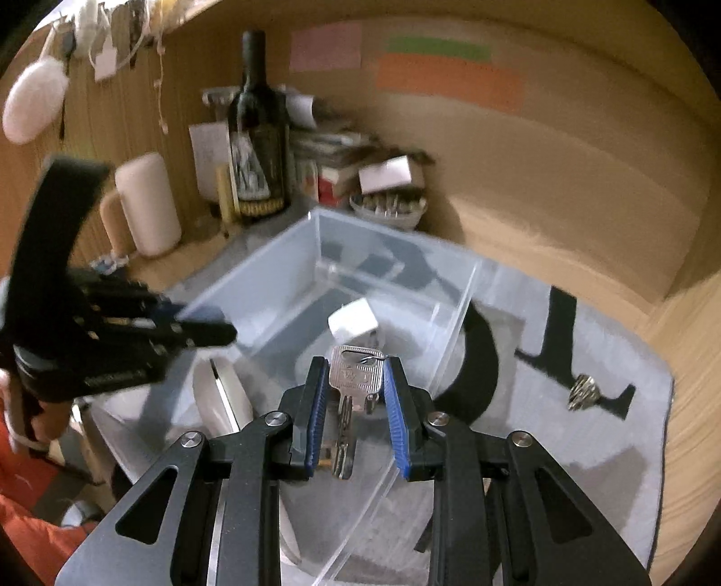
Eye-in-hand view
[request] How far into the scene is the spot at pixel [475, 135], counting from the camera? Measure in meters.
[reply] 0.293 m
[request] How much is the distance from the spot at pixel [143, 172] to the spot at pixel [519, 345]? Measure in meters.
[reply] 0.489 m
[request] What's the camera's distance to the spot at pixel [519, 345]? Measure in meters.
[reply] 0.235 m
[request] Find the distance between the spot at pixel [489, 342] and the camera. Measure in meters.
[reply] 0.239 m
